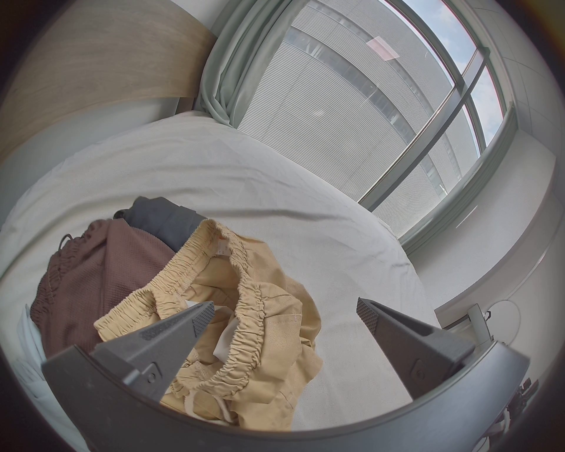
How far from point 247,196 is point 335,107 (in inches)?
39.41

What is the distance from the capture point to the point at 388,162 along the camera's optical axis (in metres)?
1.136

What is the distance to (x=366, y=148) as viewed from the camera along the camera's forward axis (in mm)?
1070

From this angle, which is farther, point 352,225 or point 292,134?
point 292,134

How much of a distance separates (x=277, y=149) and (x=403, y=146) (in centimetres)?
110.6

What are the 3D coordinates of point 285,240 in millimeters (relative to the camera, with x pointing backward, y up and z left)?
(-384, -37, -8)

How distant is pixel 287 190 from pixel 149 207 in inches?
18.59

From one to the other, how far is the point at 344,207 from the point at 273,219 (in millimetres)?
625

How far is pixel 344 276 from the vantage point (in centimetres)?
41.6

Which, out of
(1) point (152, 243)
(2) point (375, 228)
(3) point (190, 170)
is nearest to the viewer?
(1) point (152, 243)

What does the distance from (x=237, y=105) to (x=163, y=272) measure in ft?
3.264

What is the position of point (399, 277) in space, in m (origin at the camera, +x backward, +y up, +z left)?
(-0.669, -0.273, -0.629)

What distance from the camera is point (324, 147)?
1073mm

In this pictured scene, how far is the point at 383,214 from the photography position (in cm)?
136.4

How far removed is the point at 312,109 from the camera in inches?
35.15

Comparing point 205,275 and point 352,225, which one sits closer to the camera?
point 205,275

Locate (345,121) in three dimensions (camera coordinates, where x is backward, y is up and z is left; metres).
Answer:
(-0.938, 0.773, -0.469)

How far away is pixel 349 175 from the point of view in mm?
1228

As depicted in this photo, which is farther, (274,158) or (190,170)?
(274,158)

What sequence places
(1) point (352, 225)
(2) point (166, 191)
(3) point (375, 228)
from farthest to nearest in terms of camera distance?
(3) point (375, 228), (1) point (352, 225), (2) point (166, 191)

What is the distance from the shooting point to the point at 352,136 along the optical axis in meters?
1.014

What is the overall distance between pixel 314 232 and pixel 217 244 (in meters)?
0.336

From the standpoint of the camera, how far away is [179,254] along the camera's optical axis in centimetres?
17.5
